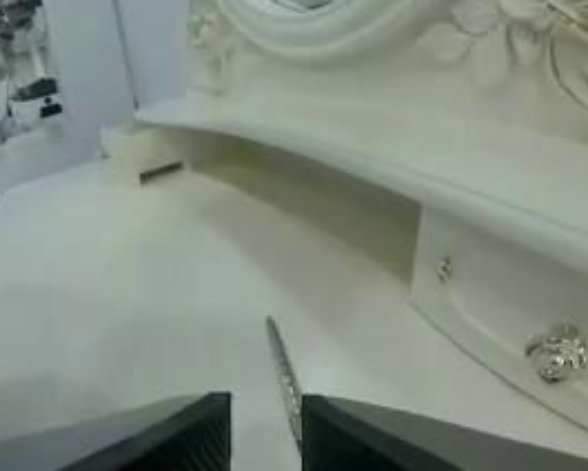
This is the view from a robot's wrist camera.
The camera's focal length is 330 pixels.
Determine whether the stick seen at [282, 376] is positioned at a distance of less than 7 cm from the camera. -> No
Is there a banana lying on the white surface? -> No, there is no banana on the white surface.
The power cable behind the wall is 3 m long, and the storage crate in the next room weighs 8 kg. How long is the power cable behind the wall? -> The power cable behind the wall is 3 m long.
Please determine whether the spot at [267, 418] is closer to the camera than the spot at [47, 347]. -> Yes
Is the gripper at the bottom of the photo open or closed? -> Partly open
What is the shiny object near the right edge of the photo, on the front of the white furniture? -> A silver flower-shaped knob
